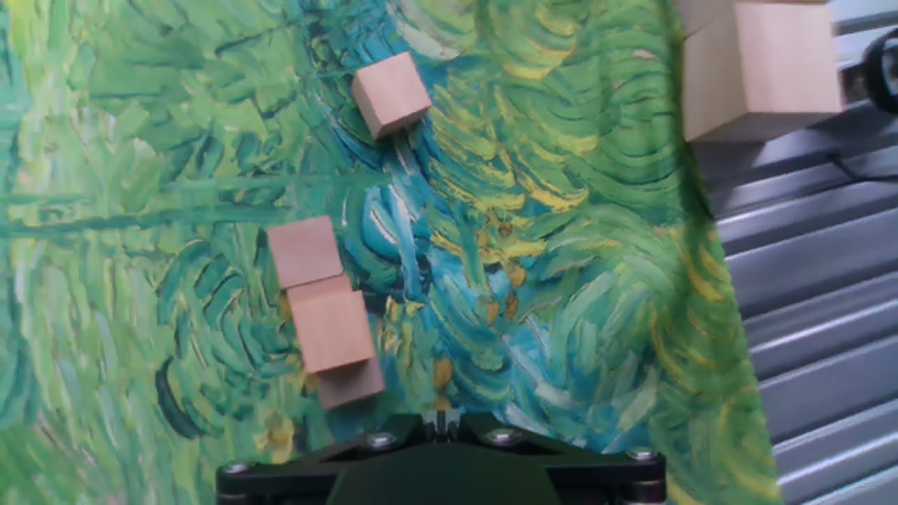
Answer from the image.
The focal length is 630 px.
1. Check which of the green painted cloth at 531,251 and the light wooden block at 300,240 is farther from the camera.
Looks like the green painted cloth.
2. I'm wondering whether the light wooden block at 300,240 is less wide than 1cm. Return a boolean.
false
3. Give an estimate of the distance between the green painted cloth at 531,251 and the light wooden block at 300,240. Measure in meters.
Close to 0.129m.
